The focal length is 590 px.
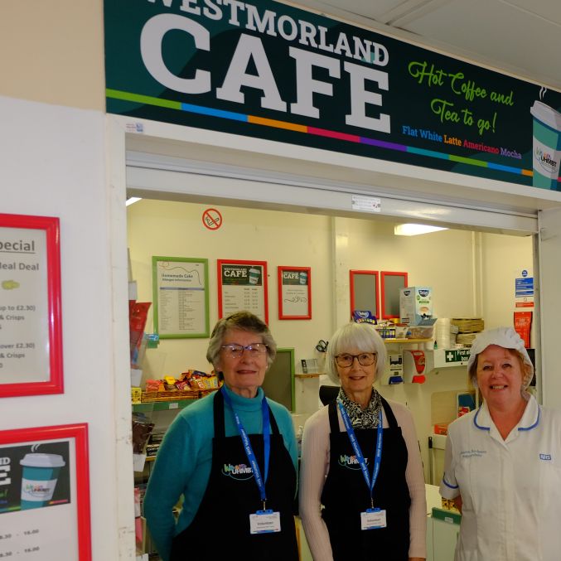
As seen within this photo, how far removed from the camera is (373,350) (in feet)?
7.64

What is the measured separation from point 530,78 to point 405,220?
0.85 meters

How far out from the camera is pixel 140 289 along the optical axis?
14.7 feet

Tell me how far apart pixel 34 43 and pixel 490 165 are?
64.6 inches

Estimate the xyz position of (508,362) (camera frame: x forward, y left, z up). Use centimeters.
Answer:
(222, -85, -31)

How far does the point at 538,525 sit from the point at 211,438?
1152 mm

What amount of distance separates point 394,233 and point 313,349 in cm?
144

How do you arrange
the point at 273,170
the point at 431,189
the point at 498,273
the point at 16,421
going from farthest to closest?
1. the point at 498,273
2. the point at 431,189
3. the point at 273,170
4. the point at 16,421

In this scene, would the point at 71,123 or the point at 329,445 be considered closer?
the point at 71,123

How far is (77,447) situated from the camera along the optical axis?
4.42 ft

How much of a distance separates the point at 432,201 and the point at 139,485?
2706mm

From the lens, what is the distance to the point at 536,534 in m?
2.02

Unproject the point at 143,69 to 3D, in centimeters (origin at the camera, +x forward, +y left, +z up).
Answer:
(150, 35, 53)

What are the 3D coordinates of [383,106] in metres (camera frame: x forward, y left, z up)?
(1.98, -0.34, 0.58)

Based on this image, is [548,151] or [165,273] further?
[165,273]

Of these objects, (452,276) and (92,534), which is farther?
(452,276)

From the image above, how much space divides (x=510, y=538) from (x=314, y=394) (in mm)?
3197

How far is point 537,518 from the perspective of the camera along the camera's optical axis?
6.64 ft

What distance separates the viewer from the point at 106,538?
4.55ft

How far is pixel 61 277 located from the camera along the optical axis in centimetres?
137

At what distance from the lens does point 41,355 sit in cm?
133

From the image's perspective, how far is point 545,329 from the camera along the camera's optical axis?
2723mm

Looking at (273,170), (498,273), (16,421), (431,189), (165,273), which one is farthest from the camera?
(498,273)
